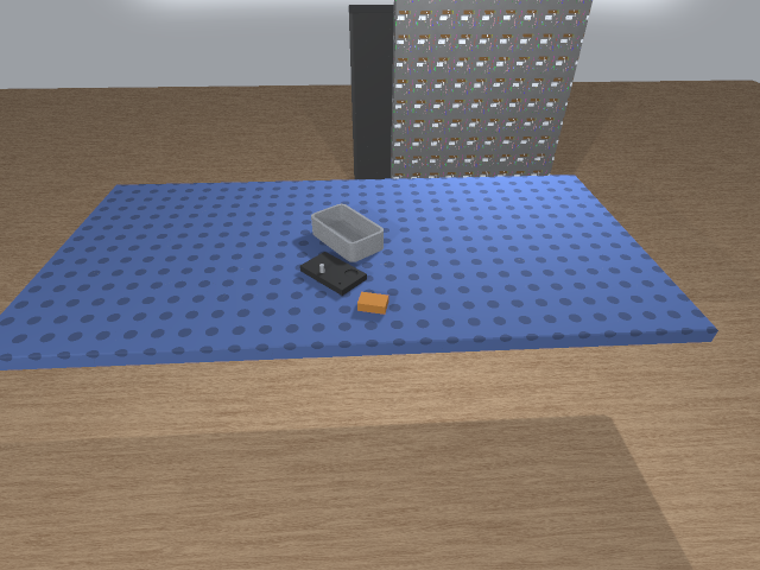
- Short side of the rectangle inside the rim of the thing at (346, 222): 7.6cm
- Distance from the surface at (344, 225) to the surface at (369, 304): 28.6cm
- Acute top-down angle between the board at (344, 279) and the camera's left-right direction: 41°
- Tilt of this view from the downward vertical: 52°
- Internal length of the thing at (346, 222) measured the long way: 13.8cm
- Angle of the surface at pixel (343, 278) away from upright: 86°
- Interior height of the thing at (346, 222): 3.7cm
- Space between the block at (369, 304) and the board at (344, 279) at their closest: 3.1cm
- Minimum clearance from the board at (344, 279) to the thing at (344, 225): 2.0cm
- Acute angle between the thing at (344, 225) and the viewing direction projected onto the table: 39°
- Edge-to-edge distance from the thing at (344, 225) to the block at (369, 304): 11.5cm
